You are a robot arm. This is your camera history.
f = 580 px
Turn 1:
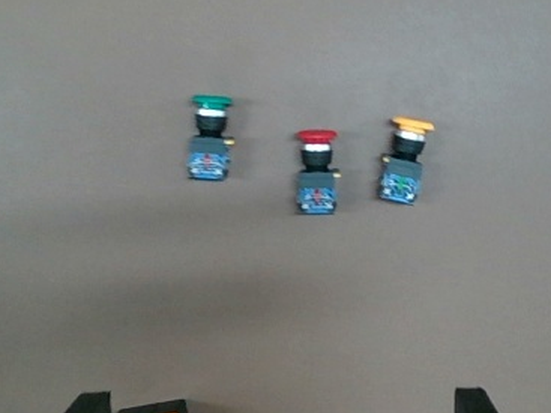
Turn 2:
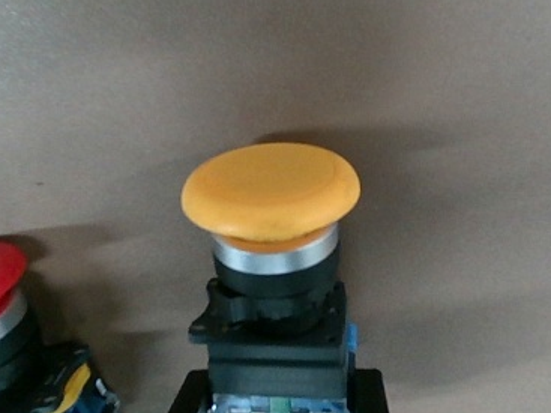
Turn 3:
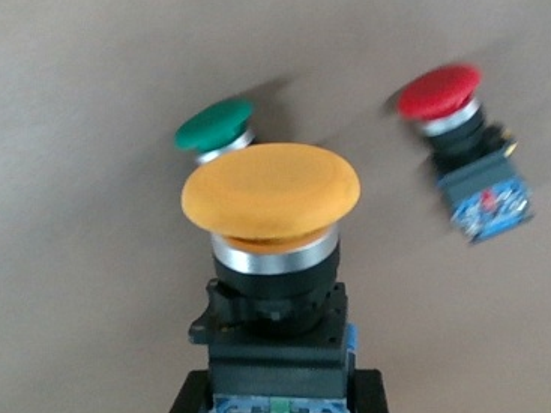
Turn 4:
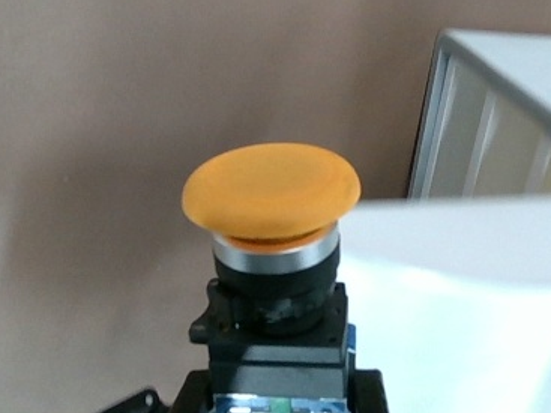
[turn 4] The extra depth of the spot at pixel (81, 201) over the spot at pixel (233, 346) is 328 mm.
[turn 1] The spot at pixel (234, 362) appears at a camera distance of 600 mm.
